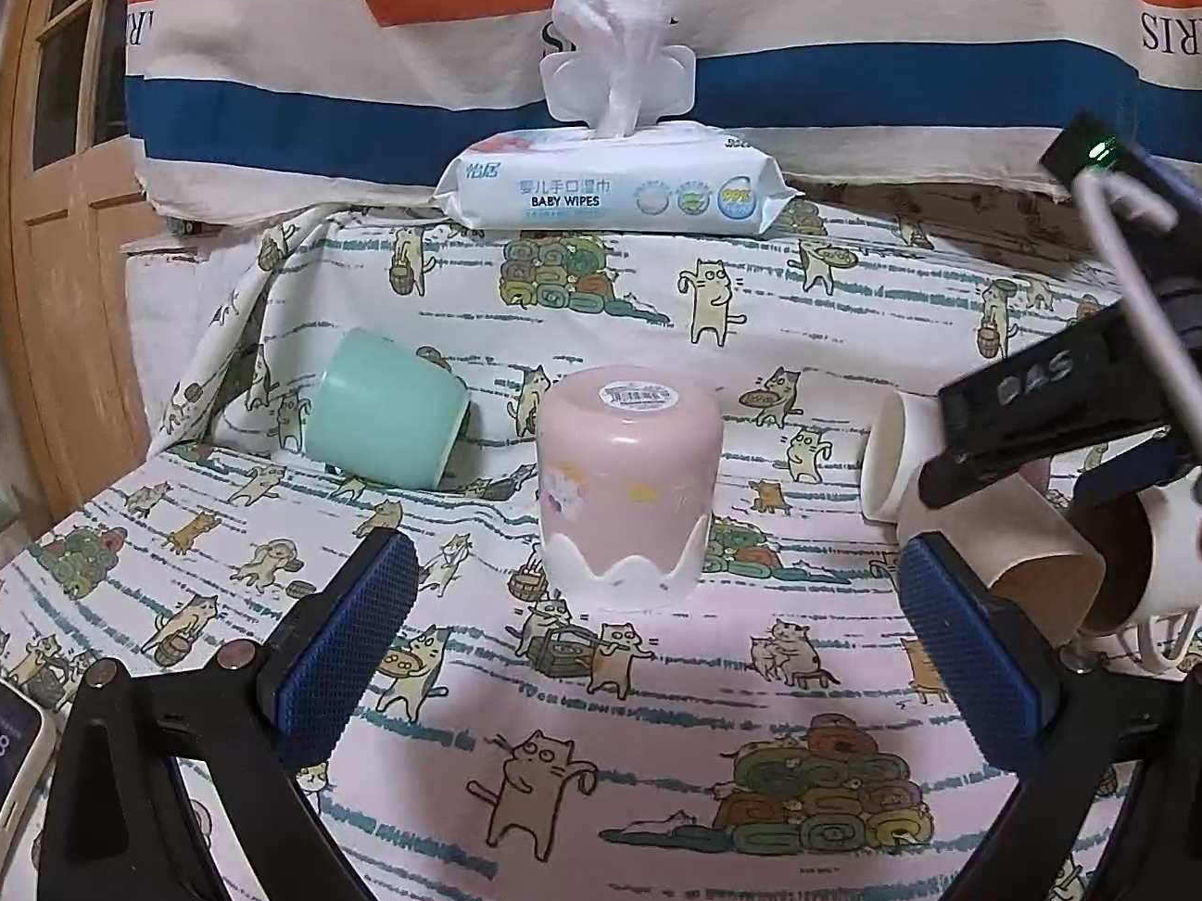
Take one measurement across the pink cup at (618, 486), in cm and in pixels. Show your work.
True size ~ 7.5 cm
Opposite edges: (538, 481), (713, 493)
Size in the image = sqrt((713 - 538)**2 + (493 - 481)**2) = 175 px
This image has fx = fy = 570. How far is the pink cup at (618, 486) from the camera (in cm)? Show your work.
Depth = focal length * true size / size in the image = 570 * 7.5 / 175 = 24.4 cm
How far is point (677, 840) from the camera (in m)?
0.134
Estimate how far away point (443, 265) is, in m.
0.354
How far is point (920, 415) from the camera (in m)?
0.292
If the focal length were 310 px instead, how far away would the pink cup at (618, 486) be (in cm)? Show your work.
Depth = focal length * true size / size in the image = 310 * 7.5 / 175 = 13.3 cm
